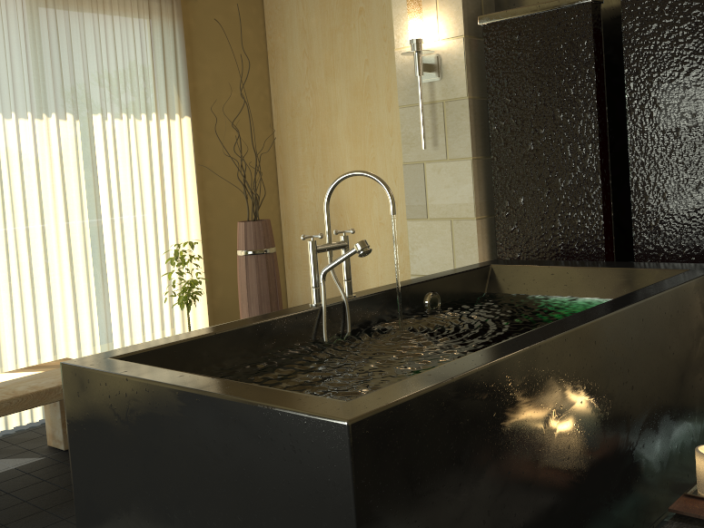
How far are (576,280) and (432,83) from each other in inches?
57.2

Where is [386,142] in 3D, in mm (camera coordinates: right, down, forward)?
(210, -737, 4862)

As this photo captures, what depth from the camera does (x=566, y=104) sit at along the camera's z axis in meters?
3.69

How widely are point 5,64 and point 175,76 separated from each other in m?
1.04

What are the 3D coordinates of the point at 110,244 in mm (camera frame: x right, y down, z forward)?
(-1372, -114, 4644)

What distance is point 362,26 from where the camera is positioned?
16.0 ft

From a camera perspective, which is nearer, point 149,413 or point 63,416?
point 149,413

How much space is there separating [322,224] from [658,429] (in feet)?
10.3

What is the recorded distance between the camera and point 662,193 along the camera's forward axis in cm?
344

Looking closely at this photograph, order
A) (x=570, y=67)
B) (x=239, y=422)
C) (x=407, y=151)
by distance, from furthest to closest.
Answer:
1. (x=407, y=151)
2. (x=570, y=67)
3. (x=239, y=422)

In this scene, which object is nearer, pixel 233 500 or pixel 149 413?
pixel 233 500

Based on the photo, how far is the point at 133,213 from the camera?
15.5ft

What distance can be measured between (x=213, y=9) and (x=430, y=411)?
412 cm

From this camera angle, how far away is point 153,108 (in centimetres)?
482

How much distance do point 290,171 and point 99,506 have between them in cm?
356

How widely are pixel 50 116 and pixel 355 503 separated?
11.5 feet

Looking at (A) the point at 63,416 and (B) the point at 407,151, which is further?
(B) the point at 407,151

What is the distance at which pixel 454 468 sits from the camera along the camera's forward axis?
5.68ft

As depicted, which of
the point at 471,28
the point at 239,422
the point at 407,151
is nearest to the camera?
the point at 239,422

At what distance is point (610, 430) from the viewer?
2.28 m

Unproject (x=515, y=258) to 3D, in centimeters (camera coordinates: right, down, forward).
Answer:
(82, -3, 399)

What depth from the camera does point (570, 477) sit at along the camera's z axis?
210cm

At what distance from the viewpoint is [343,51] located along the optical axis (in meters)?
5.00
